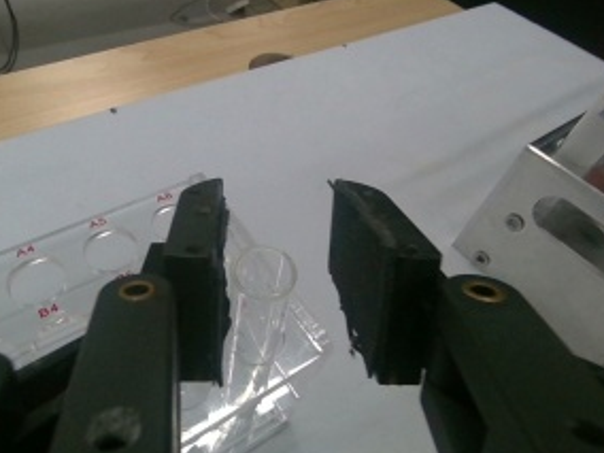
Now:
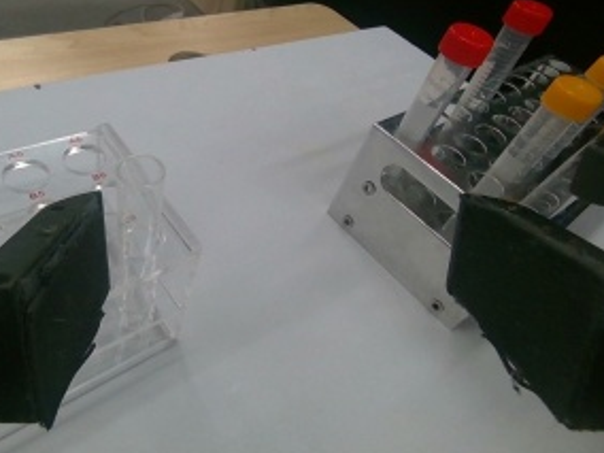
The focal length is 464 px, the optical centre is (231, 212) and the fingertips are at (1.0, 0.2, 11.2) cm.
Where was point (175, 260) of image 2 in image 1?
[299, 362]
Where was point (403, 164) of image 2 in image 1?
[568, 196]
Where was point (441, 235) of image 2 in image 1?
out of view
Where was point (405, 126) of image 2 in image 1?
[570, 147]
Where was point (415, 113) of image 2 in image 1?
[586, 131]
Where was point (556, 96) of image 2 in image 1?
out of view
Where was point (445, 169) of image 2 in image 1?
out of view
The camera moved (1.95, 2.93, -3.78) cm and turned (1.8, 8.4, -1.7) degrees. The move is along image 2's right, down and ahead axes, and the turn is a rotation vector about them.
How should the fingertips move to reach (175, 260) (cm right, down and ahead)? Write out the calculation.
Same point in image 1: (299, 362)
Lens distortion: small
Corrected for the turn = (299, 362) rotated by (-1.8, -8.4, 1.7) degrees = (226, 378)
Parallax in y = 378 - 260 = 118 px
Pixels from centre = 378 - 212 = 166 px
Depth = (focal length · move down - pixels from centre · move ahead) / parallax = (464 · 2.93 - 166 · (-3.78)) / 118 = (1359.52 - (-627.48)) / 118 = 1987 / 118 = 16.8 cm
Right of the camera = (x - centre x) · depth / focal length = (175 - 231) · 16.8 / 464 = -2.0 cm
Down from the camera = (y - centre y) · depth / focal length = (260 - 212) · 16.8 / 464 = 1.7 cm
From the fingertips = (right, down, depth) - fingertips = (-2.0, 1.7, 16.8) - (1.0, 0.2, 11.2) = (-3.0, 1.5, 5.6) cm
Would closing now pinch that exact spot? no
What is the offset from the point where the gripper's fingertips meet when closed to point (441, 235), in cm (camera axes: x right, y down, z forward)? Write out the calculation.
Same point in image 1: out of view, so can't triangulate
Depth by eye ≈ 24.4 cm
Right of the camera = (x - centre x) · depth / focal length = (441 - 231) · 24.4 / 464 = 11.0 cm
Down from the camera = (y - centre y) · depth / focal length = (235 - 212) · 24.4 / 464 = 1.2 cm
From the fingertips = (right, down, depth) - fingertips = (11.0, 1.2, 24.4) - (1.0, 0.2, 11.2) = (10.0, 1.0, 13.2) cm
Would closing now pinch that exact spot? no
